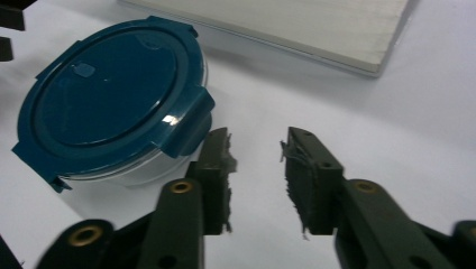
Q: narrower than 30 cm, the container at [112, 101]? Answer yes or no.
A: Yes.
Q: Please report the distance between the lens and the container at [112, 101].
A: Around 17.7 cm.
